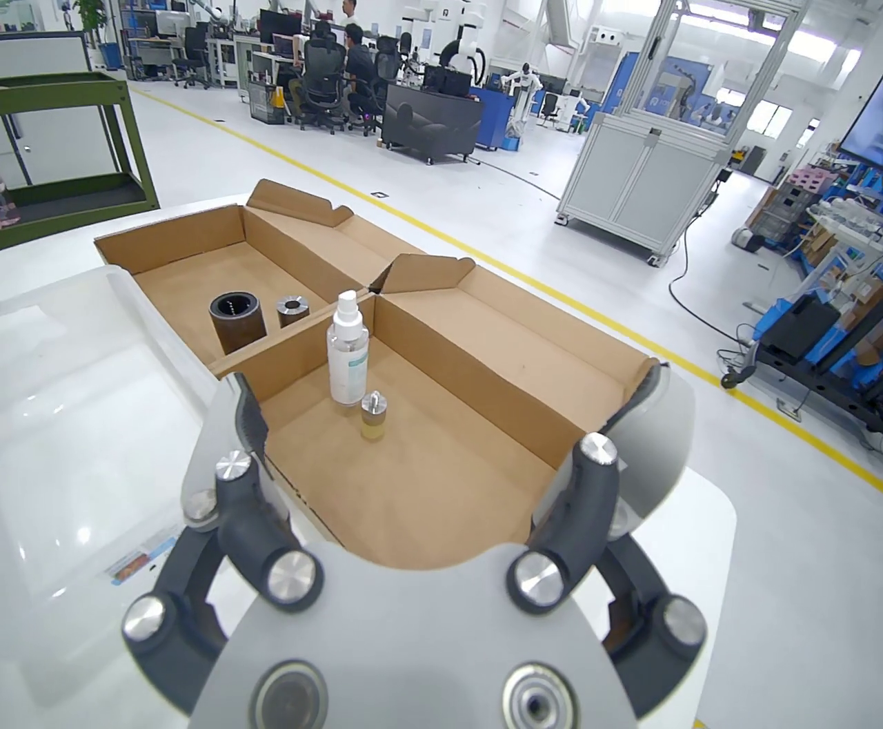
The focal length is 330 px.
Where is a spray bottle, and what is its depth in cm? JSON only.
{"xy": [347, 352], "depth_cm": 31.2}
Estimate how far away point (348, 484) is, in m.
0.305
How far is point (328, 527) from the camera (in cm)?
27.5
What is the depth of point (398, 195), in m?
2.495
